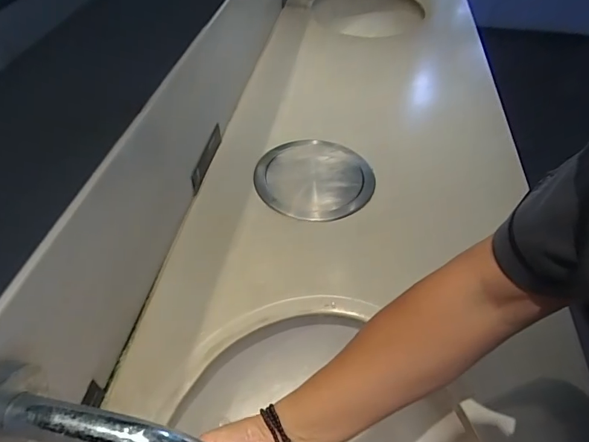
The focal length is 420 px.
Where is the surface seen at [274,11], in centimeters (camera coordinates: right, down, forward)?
(-6.1, -65.7, 133.0)

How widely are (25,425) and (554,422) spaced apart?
49.7 centimetres

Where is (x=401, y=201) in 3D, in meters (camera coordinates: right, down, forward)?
(0.166, -0.030, 0.660)

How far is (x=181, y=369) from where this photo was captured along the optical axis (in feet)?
1.60

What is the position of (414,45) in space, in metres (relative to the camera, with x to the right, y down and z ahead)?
(0.318, -0.463, 1.121)

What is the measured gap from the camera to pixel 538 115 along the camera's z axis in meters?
1.83

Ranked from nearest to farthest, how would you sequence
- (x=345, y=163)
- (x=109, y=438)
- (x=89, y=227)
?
(x=109, y=438), (x=89, y=227), (x=345, y=163)

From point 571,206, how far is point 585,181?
17 mm

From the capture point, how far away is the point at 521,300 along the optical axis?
31.6 centimetres

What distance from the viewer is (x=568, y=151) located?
5.677 feet

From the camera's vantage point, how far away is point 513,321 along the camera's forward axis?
0.32 meters

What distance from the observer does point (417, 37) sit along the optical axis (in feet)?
3.66

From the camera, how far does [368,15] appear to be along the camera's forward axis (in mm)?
1368

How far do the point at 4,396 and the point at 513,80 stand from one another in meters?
2.18

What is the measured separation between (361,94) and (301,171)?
0.50 meters

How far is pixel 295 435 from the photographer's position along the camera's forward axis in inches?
14.34

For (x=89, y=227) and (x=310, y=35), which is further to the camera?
(x=310, y=35)

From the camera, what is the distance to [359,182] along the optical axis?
0.70 meters

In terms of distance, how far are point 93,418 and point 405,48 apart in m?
1.10

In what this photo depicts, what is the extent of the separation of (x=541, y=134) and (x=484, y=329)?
1.77 metres

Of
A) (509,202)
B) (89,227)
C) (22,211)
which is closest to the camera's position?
(89,227)

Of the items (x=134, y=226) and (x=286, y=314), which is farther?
(x=134, y=226)

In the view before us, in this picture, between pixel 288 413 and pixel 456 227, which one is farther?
pixel 456 227
